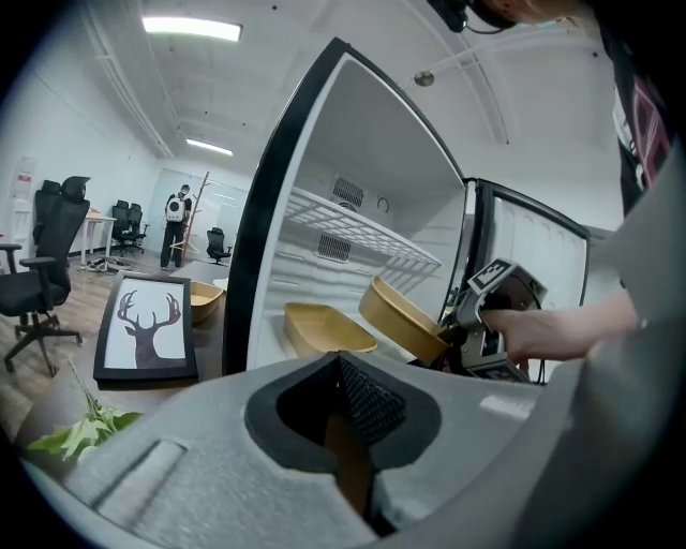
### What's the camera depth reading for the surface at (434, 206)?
0.374 m.

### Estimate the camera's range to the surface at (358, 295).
0.468 m.

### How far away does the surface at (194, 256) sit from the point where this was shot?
3.150 m.

